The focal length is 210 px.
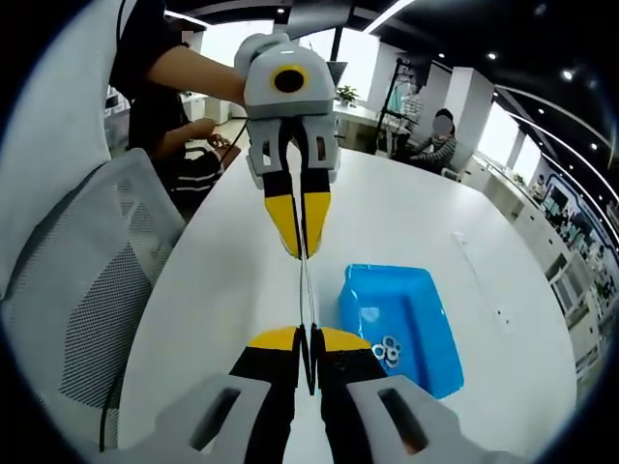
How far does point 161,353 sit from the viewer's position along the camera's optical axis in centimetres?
15.2

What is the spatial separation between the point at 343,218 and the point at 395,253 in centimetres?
11.7

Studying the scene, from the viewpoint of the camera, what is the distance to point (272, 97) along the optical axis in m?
0.138

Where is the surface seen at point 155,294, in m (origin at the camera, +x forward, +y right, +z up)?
(0.201, -0.201, -0.075)

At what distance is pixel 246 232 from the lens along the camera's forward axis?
315 mm

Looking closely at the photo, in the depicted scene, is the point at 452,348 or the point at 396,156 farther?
the point at 396,156

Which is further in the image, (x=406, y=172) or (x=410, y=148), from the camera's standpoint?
(x=410, y=148)

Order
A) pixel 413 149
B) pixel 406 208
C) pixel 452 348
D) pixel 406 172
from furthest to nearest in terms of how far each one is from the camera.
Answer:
pixel 413 149
pixel 406 172
pixel 406 208
pixel 452 348

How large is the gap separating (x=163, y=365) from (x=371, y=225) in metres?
0.400

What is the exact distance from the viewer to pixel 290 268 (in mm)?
278

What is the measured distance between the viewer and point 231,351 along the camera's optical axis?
0.588ft

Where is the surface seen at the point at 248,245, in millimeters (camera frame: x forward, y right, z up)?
(296, -93, -13)

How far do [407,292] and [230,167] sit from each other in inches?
18.80

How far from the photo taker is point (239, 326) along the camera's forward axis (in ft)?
0.667

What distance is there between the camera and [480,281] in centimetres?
31.2

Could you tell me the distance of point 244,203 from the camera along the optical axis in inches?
14.59

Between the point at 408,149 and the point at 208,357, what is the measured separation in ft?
8.184
